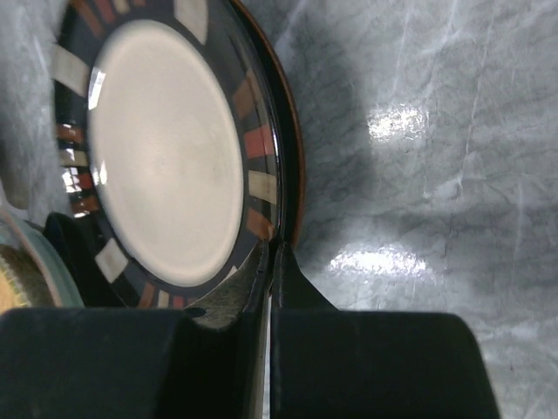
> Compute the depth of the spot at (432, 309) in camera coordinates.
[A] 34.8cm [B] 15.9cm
[B] 15.9cm
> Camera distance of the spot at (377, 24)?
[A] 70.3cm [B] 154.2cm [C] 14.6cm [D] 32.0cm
[C] 14.6cm
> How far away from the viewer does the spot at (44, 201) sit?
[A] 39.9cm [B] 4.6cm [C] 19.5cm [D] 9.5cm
[A] 39.9cm
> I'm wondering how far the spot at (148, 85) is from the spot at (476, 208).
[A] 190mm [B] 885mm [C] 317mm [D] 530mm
[A] 190mm
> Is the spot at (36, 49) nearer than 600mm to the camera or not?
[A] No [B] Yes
[B] Yes
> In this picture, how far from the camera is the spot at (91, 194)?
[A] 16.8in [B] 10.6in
[B] 10.6in
